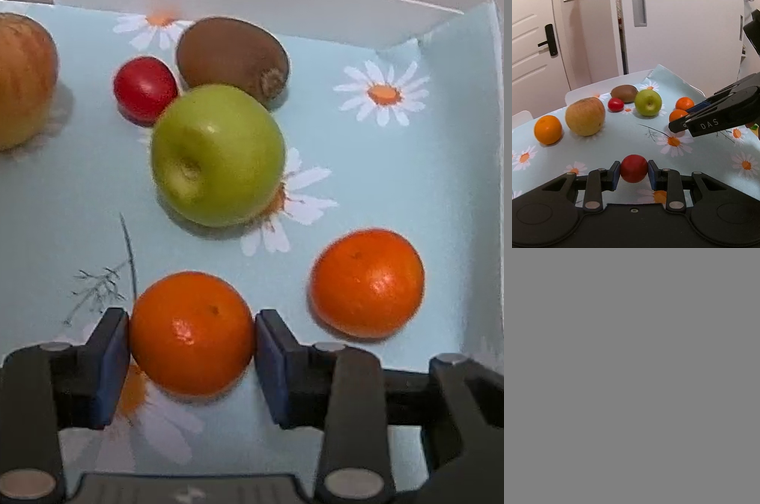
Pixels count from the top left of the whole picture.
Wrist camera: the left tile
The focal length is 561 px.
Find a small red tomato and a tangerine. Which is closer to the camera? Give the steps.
Small red tomato: at (145, 90), depth ≈ 25.8 cm
Tangerine: at (192, 333), depth ≈ 13.0 cm
Compare the depths: 13.0 < 25.8
Closer to the camera: tangerine
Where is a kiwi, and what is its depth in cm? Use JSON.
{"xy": [231, 60], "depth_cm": 25.7}
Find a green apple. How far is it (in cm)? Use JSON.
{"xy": [218, 155], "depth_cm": 19.1}
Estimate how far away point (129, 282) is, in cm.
20.4
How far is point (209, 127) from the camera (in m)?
0.193
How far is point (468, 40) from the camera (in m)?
0.243
